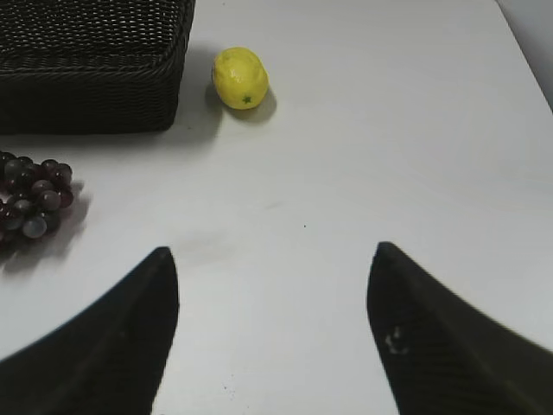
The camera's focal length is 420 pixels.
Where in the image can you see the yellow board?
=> I can't spot any yellow board.
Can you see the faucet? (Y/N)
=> N
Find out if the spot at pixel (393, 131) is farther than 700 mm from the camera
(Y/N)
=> N
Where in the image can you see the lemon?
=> (240, 78)
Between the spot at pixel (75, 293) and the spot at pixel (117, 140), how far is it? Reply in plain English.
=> About 192 mm.
